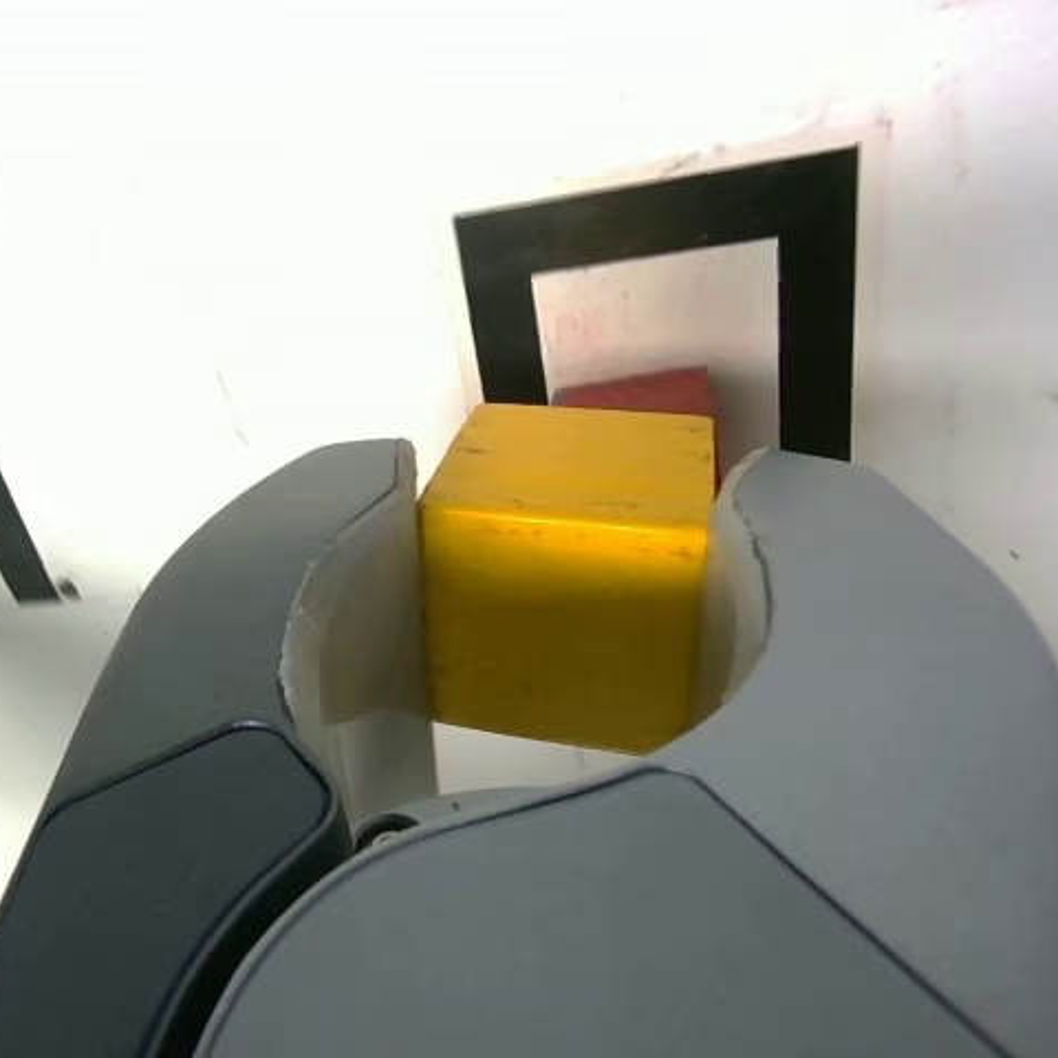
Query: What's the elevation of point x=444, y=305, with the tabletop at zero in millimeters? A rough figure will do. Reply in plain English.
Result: Measured up from the tabletop, point x=444, y=305 is at 0 mm.
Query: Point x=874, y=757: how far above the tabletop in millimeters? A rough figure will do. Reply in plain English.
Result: Measured up from the tabletop, point x=874, y=757 is at 181 mm.
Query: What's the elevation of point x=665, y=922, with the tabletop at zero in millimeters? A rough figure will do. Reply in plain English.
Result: Relative to the tabletop, the height of point x=665, y=922 is 196 mm.
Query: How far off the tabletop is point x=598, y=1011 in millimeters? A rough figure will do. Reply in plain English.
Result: Measured up from the tabletop, point x=598, y=1011 is at 201 mm.
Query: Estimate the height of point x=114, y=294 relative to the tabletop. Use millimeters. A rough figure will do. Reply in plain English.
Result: Relative to the tabletop, the height of point x=114, y=294 is 0 mm.
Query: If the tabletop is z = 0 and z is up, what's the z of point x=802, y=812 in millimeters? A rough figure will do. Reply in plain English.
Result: Measured up from the tabletop, point x=802, y=812 is at 186 mm.
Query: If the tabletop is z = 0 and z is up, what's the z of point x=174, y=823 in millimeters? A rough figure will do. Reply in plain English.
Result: Point x=174, y=823 is 190 mm above the tabletop.
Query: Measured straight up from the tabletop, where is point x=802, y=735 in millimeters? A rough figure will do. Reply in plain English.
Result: Relative to the tabletop, the height of point x=802, y=735 is 179 mm.
